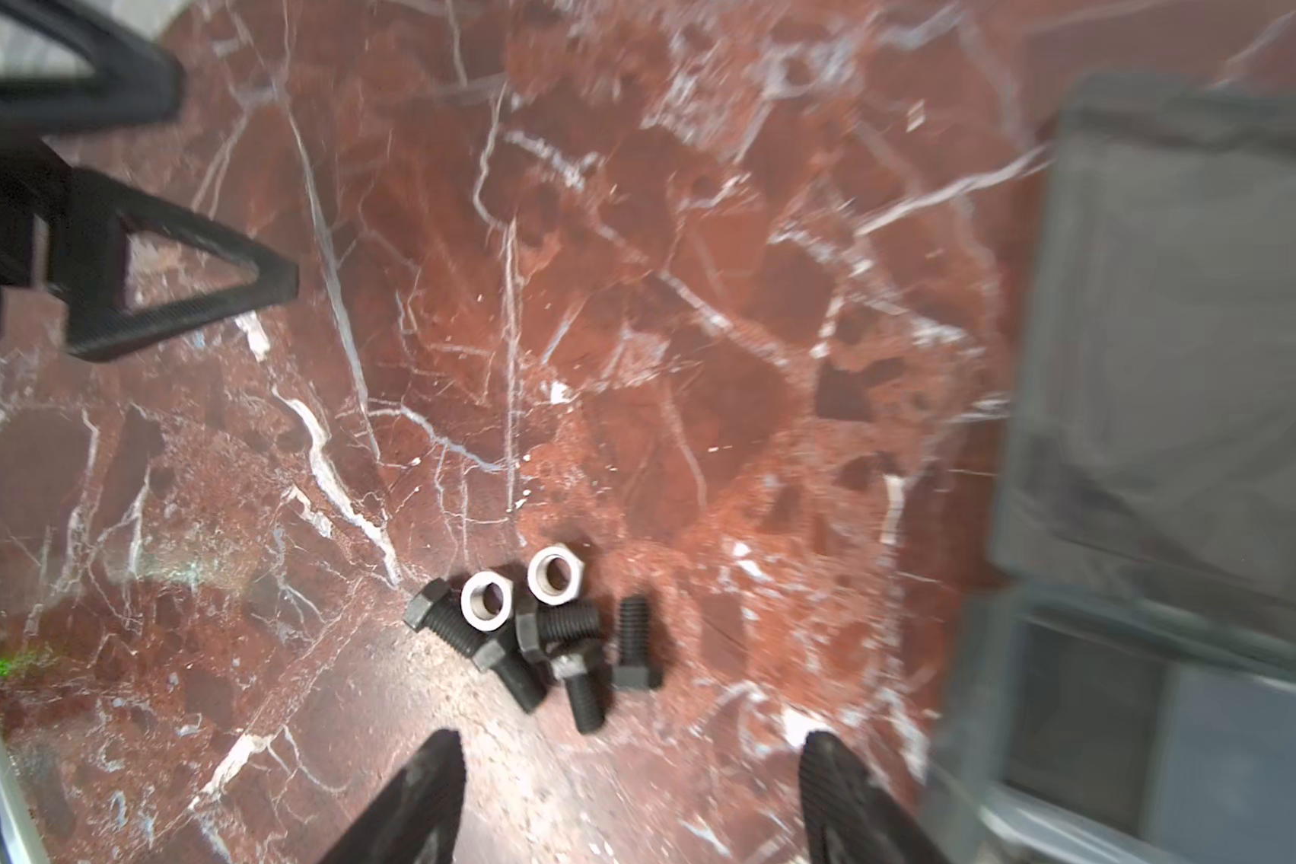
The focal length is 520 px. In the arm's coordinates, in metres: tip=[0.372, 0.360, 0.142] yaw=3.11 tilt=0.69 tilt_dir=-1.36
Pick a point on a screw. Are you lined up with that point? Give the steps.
Screw: pixel (637, 674)
Where the gripper would land if lowered straight down: (680, 648)
Gap right in the image: about -0.016 m
Gap up in the image: about -0.007 m
Image right, in the arm's axes = (cos(yaw), sin(yaw)) = (cos(3.11), sin(3.11)) = (-1.000, 0.032)
Image up, in the arm's axes = (-sin(yaw), cos(yaw)) = (-0.032, -1.000)
Move = gap right * image right + gap up * image up = -0.016 * (-1.000, 0.032) + (-0.007) * (-0.032, -1.000) = (0.016, 0.006) m
New position = tip + move = (0.372, 0.360) + (0.016, 0.006) = (0.388, 0.366) m
Length of the move = sqrt(0.016^2 + 0.006^2) = 0.017 m
Lined up (within 0.02 m)? 0.017 < 0.02, so yes
